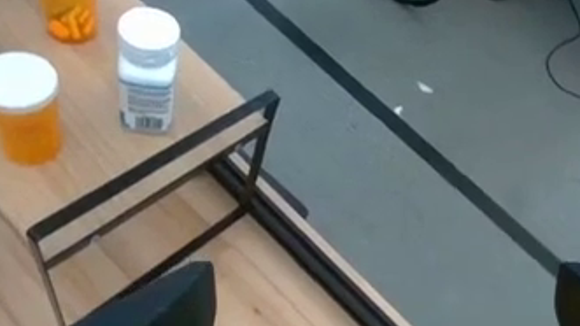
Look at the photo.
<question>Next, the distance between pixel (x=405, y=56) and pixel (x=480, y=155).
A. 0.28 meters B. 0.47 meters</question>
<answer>B. 0.47 meters</answer>
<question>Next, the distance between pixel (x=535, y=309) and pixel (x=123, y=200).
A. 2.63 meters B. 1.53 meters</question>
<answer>B. 1.53 meters</answer>
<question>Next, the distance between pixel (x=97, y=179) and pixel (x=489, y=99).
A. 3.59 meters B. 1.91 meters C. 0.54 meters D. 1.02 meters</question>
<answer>B. 1.91 meters</answer>
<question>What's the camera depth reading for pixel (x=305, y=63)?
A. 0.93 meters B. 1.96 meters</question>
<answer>B. 1.96 meters</answer>
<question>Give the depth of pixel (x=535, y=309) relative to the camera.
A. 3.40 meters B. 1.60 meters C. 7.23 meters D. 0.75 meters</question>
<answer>B. 1.60 meters</answer>
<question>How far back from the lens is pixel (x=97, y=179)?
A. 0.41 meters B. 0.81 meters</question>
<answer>A. 0.41 meters</answer>
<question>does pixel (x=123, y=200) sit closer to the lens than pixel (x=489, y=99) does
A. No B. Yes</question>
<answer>B. Yes</answer>
